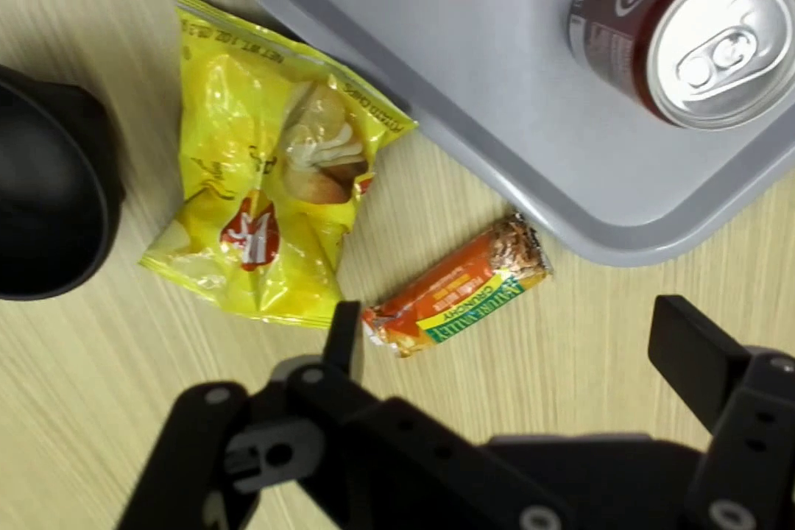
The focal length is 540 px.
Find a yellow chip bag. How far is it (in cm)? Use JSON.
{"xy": [288, 124], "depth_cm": 25.4}
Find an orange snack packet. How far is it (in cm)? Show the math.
Location: (497, 266)
Edges: (376, 342), (537, 240)
Apparent span = √((537 - 376)² + (342 - 240)²) = 191 px
Real span ≈ 12.2 cm
Depth = focal length · real span / apparent span = 540 · 12.2 / 191 = 34.5 cm
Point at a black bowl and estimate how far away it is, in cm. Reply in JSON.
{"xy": [26, 192], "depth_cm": 30.3}
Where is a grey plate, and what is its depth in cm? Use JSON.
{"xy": [631, 182], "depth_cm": 31.4}
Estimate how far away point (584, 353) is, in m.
0.381
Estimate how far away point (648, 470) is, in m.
0.086
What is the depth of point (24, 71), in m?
0.284
